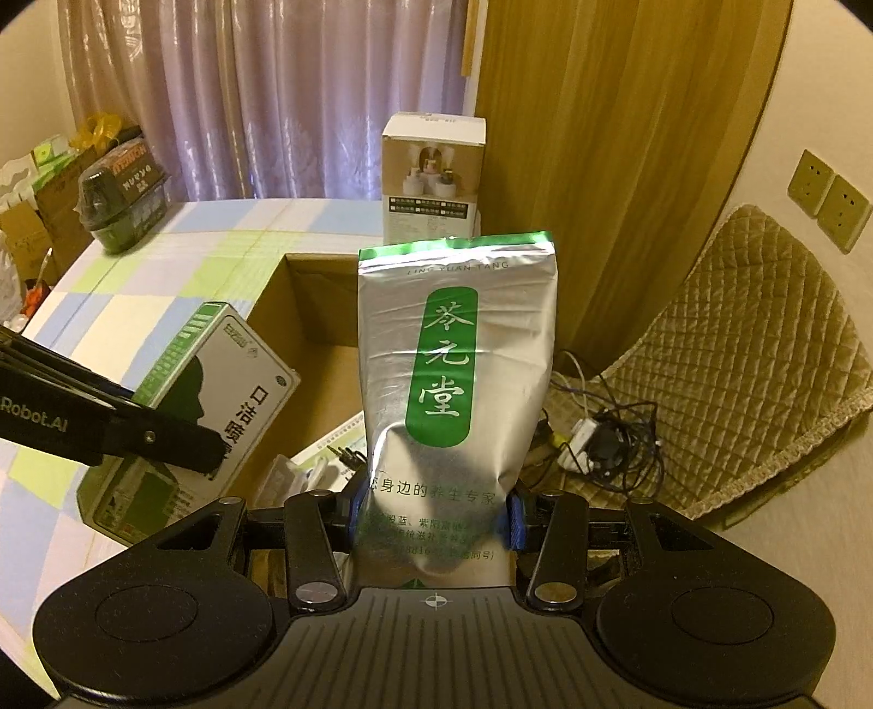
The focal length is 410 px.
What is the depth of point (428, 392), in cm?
11.2
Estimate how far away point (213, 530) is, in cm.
7.6
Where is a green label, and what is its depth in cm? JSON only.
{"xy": [455, 370], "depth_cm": 11.4}
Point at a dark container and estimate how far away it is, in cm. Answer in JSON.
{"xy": [123, 191], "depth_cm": 49.1}
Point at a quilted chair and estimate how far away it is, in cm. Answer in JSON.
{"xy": [726, 349], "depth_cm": 51.7}
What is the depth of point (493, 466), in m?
0.103
